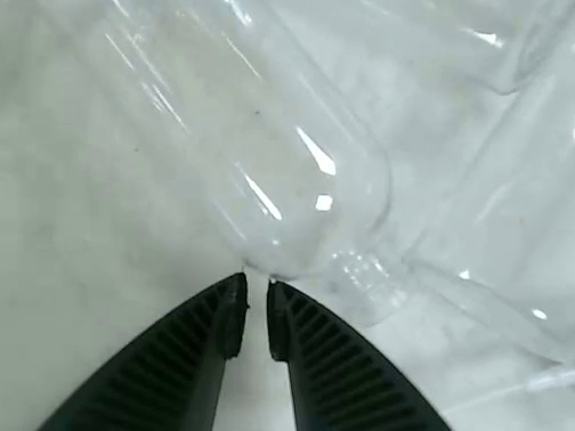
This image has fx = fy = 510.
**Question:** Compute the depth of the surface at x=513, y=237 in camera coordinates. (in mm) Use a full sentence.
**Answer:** From the viewpoint of this photo, the surface at x=513, y=237 is 143 mm away.

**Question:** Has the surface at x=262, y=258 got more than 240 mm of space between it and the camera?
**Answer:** No.

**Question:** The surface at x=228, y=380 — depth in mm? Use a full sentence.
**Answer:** The surface at x=228, y=380 appears at a camera distance of 139 mm.

